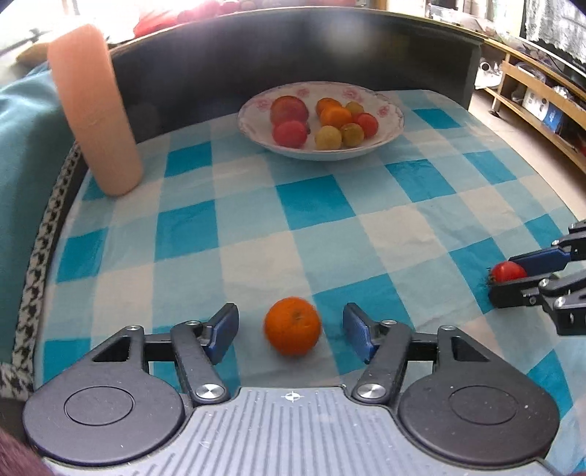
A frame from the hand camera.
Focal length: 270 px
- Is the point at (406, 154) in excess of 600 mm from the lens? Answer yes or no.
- No.
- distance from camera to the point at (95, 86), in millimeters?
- 163 mm.
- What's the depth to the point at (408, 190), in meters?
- 0.234 m.
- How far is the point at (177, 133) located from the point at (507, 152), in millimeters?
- 455 mm.
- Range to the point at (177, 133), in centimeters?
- 32.6 cm.
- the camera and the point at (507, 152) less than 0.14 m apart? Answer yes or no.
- No.
